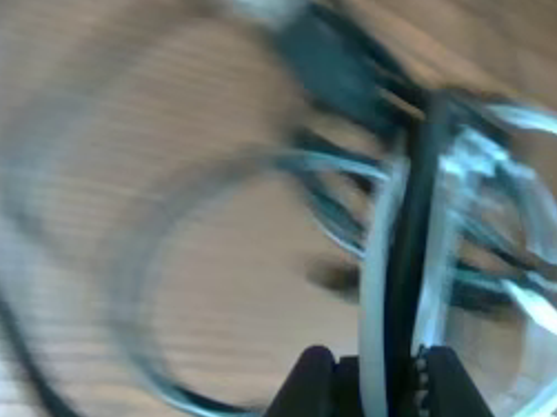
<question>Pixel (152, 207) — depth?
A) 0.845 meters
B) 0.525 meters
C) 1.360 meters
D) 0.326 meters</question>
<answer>D) 0.326 meters</answer>
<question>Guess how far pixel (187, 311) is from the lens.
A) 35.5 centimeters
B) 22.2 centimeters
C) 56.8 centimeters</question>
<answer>A) 35.5 centimeters</answer>
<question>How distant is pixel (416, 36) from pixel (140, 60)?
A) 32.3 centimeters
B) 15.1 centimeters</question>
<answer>B) 15.1 centimeters</answer>
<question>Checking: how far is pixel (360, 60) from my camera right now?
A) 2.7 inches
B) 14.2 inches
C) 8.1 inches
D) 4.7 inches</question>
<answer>B) 14.2 inches</answer>
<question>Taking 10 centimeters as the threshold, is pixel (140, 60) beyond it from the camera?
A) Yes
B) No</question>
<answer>A) Yes</answer>
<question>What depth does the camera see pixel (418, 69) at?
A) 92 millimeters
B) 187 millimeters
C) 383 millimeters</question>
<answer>C) 383 millimeters</answer>
